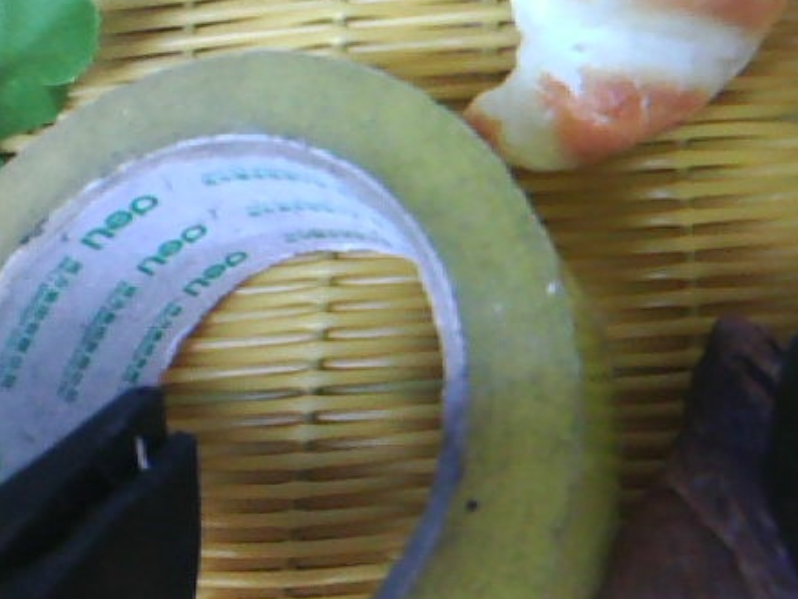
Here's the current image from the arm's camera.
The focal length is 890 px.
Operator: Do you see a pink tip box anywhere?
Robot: no
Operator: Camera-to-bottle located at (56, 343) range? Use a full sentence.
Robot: I can't spot any bottle.
Operator: How much more forward travel do the fingers need to be level with the tape located at (225, 367)? Use a full sentence.
Robot: The forward offset of the tape located at (225, 367) from the gripper's fingertips along the tool axis is 65 millimeters.
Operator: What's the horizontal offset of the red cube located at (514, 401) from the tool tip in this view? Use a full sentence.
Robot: I'd need a view that shows the red cube, and this one doesn't.
